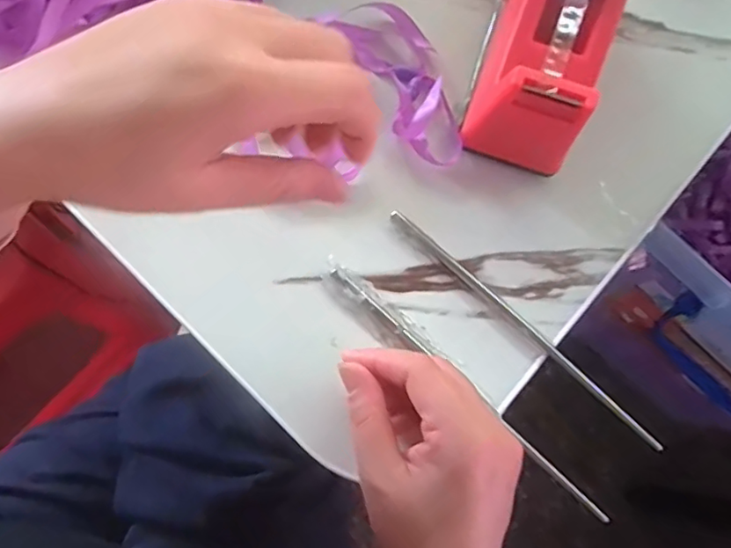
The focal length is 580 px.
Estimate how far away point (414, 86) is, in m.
0.348
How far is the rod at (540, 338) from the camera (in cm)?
31.8
